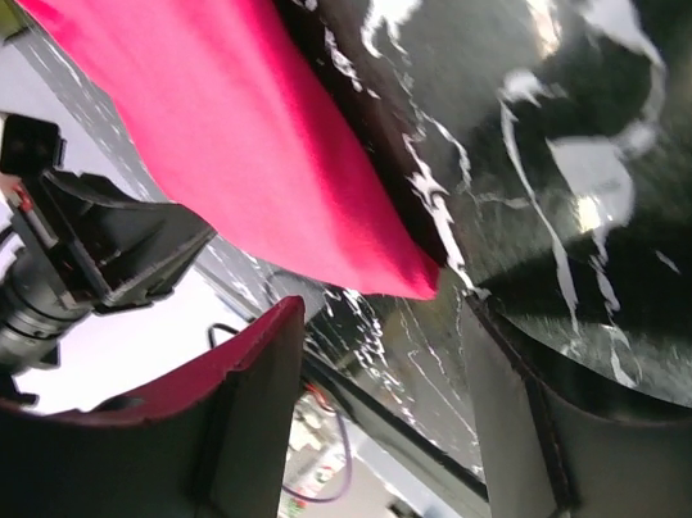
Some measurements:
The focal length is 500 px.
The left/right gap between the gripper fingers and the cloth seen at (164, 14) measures 5.4 cm to the left.
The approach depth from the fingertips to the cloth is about 4.4 cm.
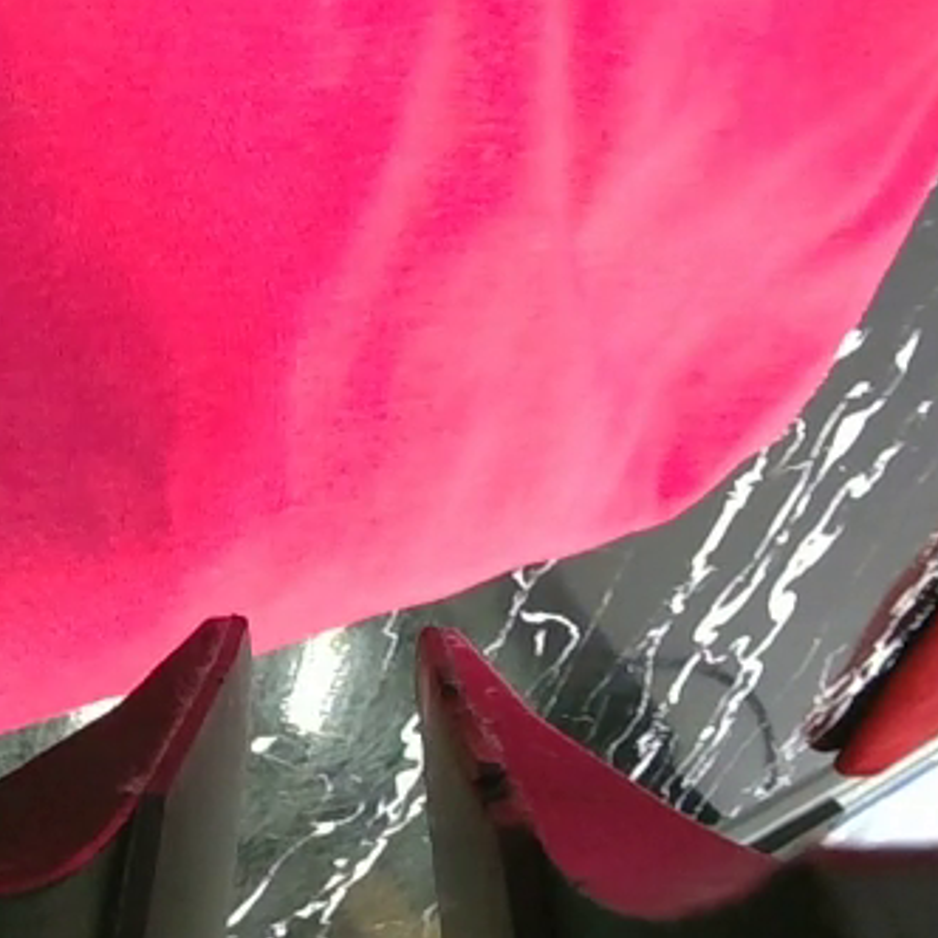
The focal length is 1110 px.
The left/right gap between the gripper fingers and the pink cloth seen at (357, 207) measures 0.3 cm to the right.
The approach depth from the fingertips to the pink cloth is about 4.9 cm.
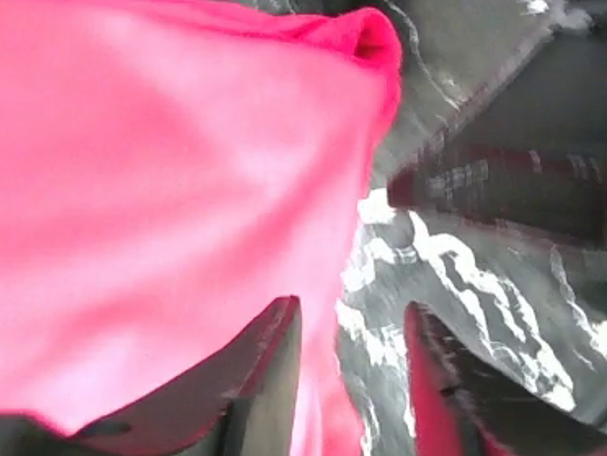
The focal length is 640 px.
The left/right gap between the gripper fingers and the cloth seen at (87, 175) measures 8.7 cm to the left.
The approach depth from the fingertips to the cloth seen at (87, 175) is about 6.5 cm.
